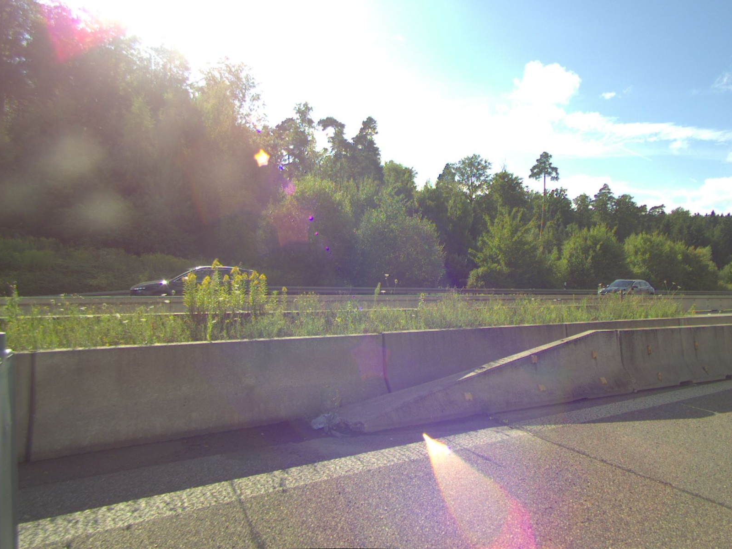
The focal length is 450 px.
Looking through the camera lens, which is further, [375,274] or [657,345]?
[375,274]

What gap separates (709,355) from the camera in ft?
24.7

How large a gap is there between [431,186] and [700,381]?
60.0 metres

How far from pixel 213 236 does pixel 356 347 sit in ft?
136

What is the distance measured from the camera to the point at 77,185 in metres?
33.9

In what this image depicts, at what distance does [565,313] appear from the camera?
7.98 metres

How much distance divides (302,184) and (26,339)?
25.5 metres

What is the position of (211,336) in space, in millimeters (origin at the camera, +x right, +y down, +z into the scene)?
(-1727, 669, 4930)

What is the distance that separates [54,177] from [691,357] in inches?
1560

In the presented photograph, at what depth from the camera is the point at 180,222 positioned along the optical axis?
3983cm

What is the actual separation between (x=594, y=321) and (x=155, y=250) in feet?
98.1

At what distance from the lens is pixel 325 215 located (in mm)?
27773

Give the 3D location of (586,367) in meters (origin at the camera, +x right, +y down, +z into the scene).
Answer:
(2.99, 1.21, 6.25)

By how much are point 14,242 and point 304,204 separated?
16695 millimetres

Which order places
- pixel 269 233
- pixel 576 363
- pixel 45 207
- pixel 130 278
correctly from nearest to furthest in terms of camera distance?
pixel 576 363 < pixel 130 278 < pixel 269 233 < pixel 45 207

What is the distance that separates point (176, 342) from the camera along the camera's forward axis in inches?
166

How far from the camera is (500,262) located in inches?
1499

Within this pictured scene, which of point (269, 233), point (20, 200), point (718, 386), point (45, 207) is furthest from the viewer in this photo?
point (20, 200)

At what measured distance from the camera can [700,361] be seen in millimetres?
7329

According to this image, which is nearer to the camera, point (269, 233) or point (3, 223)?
point (269, 233)

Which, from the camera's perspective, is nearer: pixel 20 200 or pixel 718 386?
pixel 718 386

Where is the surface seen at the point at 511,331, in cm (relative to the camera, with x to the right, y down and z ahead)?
(212, 79, 669)

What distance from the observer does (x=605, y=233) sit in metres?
46.9
